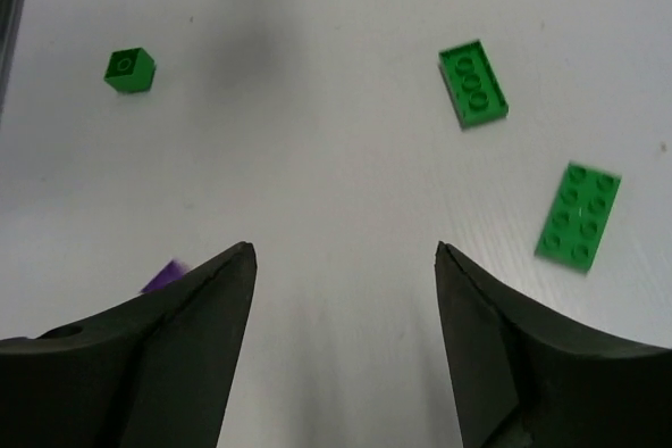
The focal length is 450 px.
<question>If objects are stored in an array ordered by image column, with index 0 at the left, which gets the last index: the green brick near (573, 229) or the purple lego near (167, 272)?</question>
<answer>the green brick</answer>
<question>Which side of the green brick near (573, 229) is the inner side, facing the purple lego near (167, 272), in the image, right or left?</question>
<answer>left</answer>
